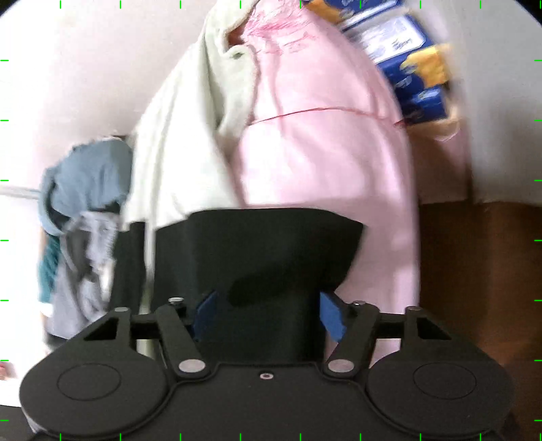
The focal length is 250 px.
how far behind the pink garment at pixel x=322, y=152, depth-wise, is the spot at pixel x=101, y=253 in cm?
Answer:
39.5 centimetres
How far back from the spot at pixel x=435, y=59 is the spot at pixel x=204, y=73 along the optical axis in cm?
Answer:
8.5 centimetres
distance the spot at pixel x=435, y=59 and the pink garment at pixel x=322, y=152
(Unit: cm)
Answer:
18.8 centimetres
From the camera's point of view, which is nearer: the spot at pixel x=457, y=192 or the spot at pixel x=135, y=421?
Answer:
The spot at pixel x=135, y=421
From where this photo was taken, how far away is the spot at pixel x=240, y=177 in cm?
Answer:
21.9 centimetres
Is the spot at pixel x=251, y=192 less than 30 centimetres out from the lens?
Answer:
Yep
